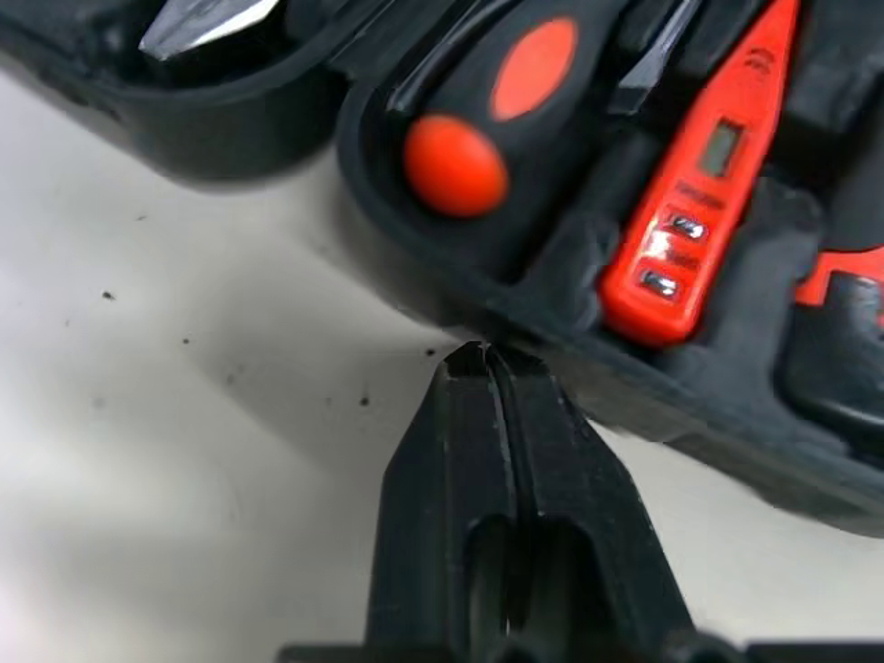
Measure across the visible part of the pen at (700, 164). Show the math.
Physical span ≈ 1.7 cm
Edge pixels: (667, 151), (752, 186)
Span in the image = √((752 − 667)² + (186 − 151)²) = 92 px
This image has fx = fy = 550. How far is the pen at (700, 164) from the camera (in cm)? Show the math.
Depth = focal length × physical span ÷ span in the image = 550 × 1.7 ÷ 92 = 10.2 cm
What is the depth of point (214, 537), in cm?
9.1
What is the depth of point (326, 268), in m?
0.11
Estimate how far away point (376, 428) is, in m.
0.10
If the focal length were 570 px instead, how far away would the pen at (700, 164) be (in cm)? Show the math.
Depth = focal length × physical span ÷ span in the image = 570 × 1.7 ÷ 92 = 10.5 cm
